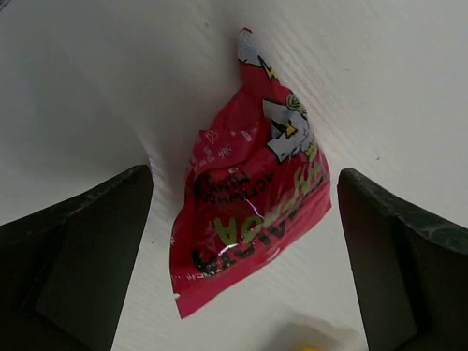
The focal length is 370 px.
How far would my fingertips travel in a straight line to get to the red packet? (in m) Number only.
Answer: 0.022
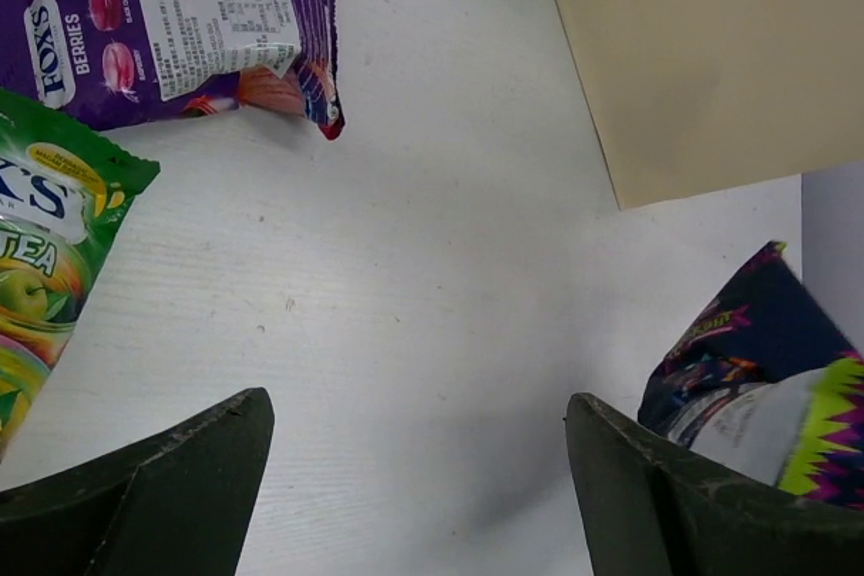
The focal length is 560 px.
How far would my fingertips travel in a straight line to get to the glossy green packet? (in m) Number only.
Answer: 0.176
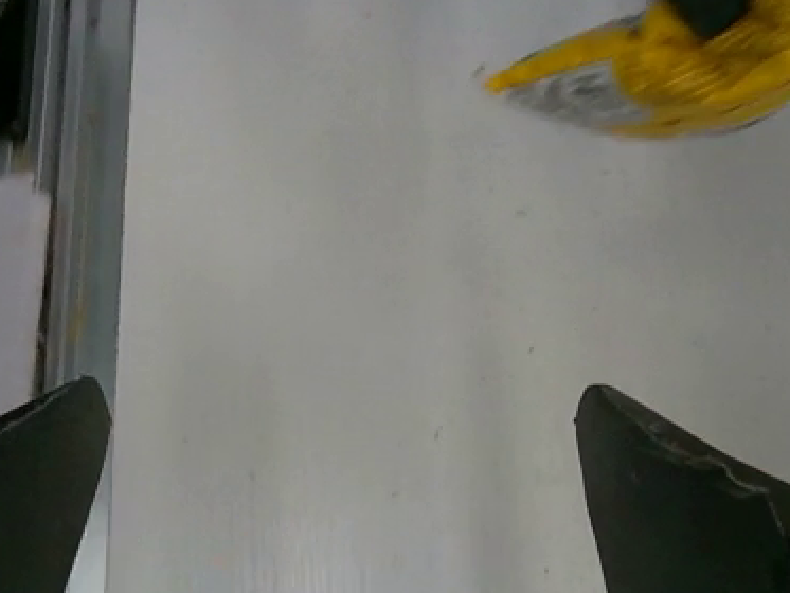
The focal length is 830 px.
How far would my fingertips travel in a straight line to get to the yellow crinkly packet? (in m) Number only.
Answer: 0.104
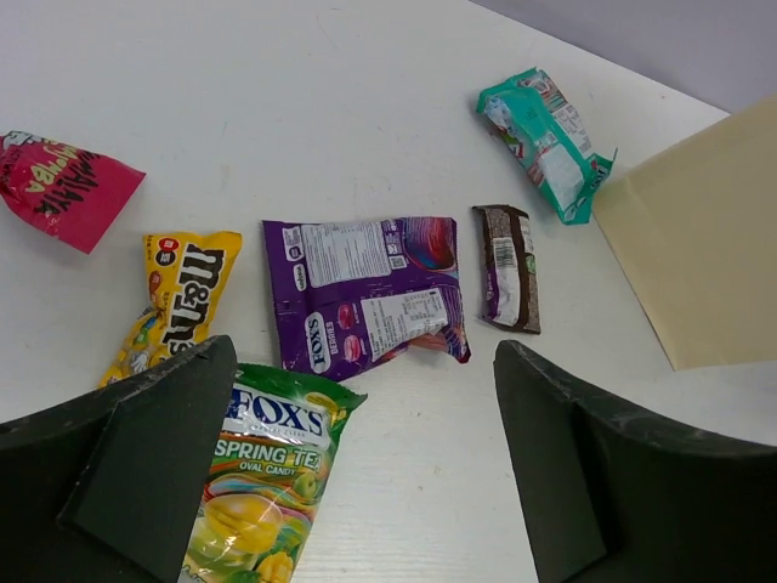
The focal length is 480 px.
How far would my fingertips travel in a straight line to get to the glossy green packet near 540,128? (in m) Number only.
Answer: 0.405
